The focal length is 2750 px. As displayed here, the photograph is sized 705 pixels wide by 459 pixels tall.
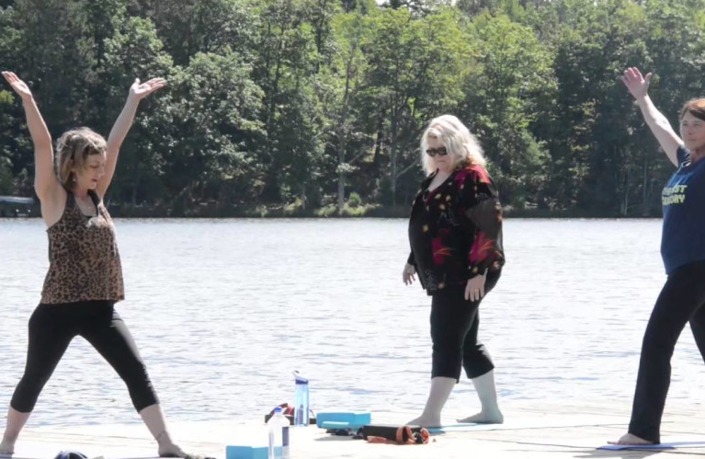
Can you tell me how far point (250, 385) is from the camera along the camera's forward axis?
27.8 meters

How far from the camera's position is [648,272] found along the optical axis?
248 feet

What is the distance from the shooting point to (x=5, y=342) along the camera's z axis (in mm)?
37559

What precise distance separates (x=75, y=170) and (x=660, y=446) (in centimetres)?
339

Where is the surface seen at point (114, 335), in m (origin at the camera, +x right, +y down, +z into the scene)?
(-1.20, 0.53, 13.85)

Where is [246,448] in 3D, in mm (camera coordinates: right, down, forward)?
(-529, 1095, 13755)

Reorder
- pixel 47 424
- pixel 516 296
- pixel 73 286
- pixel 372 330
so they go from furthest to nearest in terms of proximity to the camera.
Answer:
pixel 516 296 > pixel 372 330 > pixel 47 424 > pixel 73 286

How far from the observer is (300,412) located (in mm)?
16650

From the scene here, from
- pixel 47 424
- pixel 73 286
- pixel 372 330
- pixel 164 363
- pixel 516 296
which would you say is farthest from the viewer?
pixel 516 296

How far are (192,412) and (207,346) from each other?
44.0 ft

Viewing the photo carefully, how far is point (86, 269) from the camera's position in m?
13.6

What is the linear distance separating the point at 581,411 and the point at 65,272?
5630 millimetres

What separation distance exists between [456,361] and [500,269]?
0.71 m

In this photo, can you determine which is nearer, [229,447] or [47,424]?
[229,447]

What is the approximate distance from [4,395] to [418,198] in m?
10.8

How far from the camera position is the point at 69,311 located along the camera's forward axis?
13735 millimetres

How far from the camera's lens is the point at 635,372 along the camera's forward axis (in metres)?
29.8

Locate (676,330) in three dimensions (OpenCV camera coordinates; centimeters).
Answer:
(169, 53, 1435)

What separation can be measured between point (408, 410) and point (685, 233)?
9.38 m

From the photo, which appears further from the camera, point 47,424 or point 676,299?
point 47,424

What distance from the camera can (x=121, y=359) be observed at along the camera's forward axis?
1390 centimetres

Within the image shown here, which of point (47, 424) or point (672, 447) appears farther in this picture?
point (47, 424)

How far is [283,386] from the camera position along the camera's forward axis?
27.8 metres
